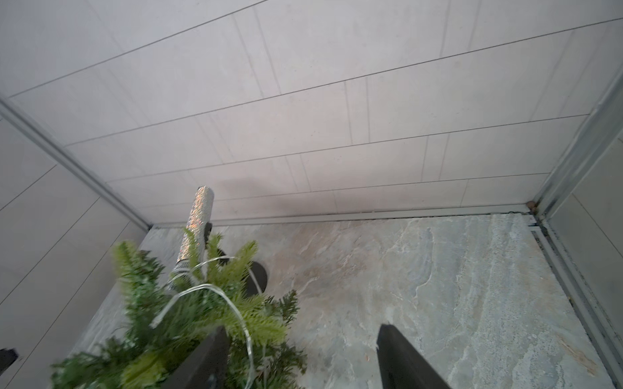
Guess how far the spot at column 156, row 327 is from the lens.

7.0 inches

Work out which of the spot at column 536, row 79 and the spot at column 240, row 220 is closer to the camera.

the spot at column 536, row 79

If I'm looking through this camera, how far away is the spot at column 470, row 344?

15.0 inches

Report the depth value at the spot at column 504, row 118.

17.1 inches

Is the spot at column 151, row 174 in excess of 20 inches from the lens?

yes

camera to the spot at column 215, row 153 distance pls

21.7 inches

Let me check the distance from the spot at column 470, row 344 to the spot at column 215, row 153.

25.0 inches

